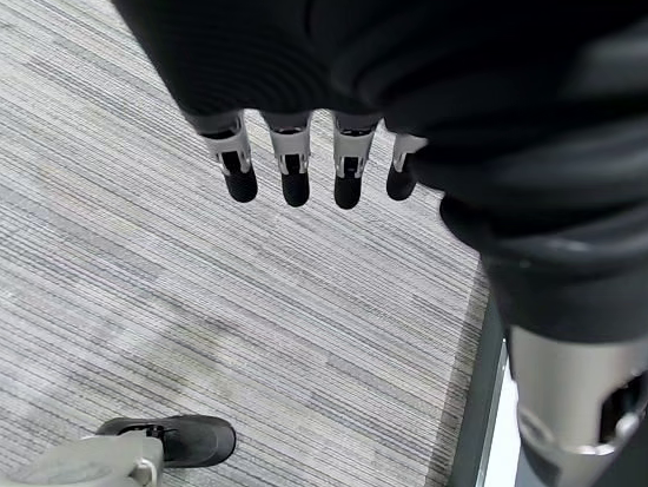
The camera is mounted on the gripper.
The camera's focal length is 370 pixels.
- depth of pixel x=22, y=193 (cm): 60.5
- depth of pixel x=246, y=193 (cm): 19.8
- depth of pixel x=574, y=469 (cm): 8.5
- depth of pixel x=11, y=28 (cm): 69.9
- depth of pixel x=238, y=429 (cm): 57.1
- depth of pixel x=189, y=158 (cm): 70.3
